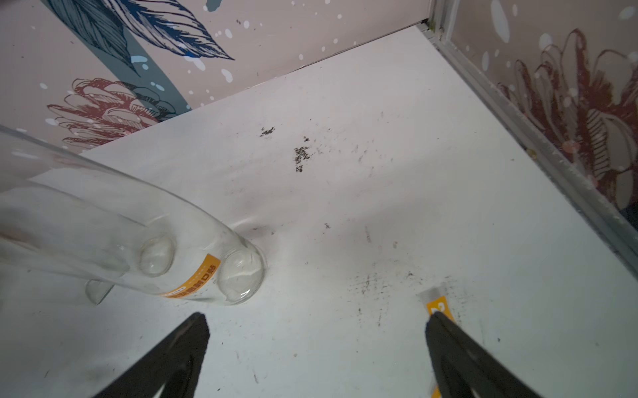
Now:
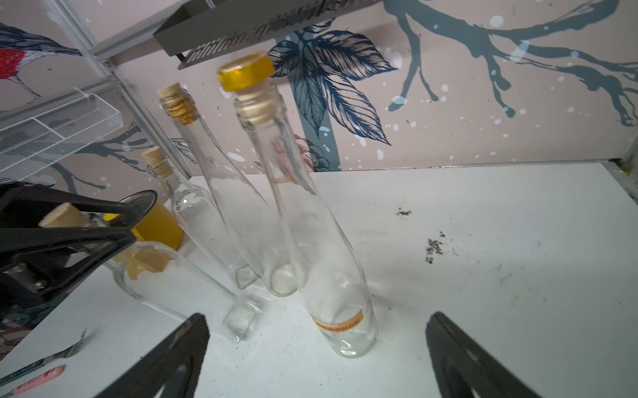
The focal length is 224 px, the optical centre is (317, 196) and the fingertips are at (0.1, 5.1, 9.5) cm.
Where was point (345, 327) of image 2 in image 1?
[199, 283]
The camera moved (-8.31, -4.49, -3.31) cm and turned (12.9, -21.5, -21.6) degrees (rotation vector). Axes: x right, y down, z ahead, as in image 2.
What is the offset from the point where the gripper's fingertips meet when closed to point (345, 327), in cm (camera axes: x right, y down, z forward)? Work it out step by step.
Same point in image 1: (199, 283)
Lens distortion: small
Corrected for the turn = (199, 283) rotated by (-12.9, 21.5, 21.6) degrees = (255, 295)
Shift in x = 255 − 345 = -90 px
Pixels from centre = 255 − 317 = -62 px
Depth = (focal length × move right − pixels from centre × move ahead) / shift = (224 × (-8.31) − (-62) × (-3.31)) / (-90) = (-1861.44 − 205.22) / (-90) = -2066.66 / (-90) = 23.0 cm
Right of the camera ≈ 2.9 cm
Down from the camera ≈ 12.6 cm
Offset = (right, down, depth) − fingertips = (2.9, 12.6, 23.0) − (0.1, 5.1, 9.5) = (2.8, 7.5, 13.5) cm
Between the fingers? no
